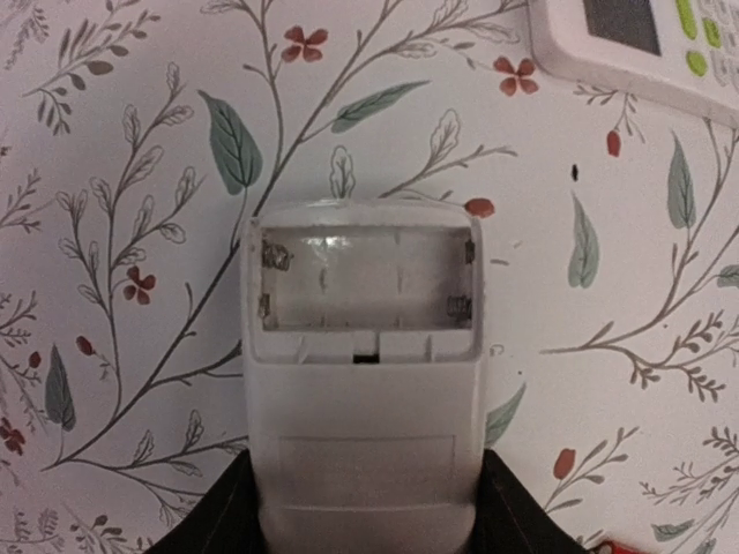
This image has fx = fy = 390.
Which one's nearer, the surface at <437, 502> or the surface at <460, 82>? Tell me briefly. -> the surface at <437, 502>
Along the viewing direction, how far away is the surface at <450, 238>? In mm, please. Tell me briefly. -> That's 83 millimetres.
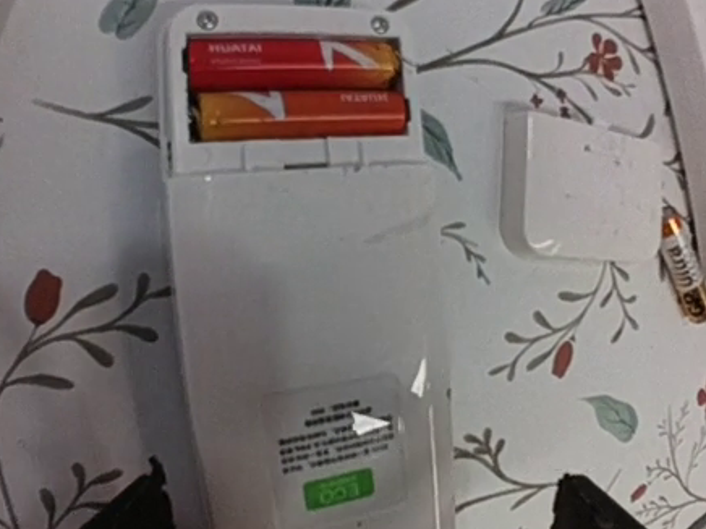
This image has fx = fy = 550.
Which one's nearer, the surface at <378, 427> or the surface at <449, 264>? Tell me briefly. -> the surface at <378, 427>
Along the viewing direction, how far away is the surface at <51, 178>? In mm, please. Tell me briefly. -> That's 100 millimetres.
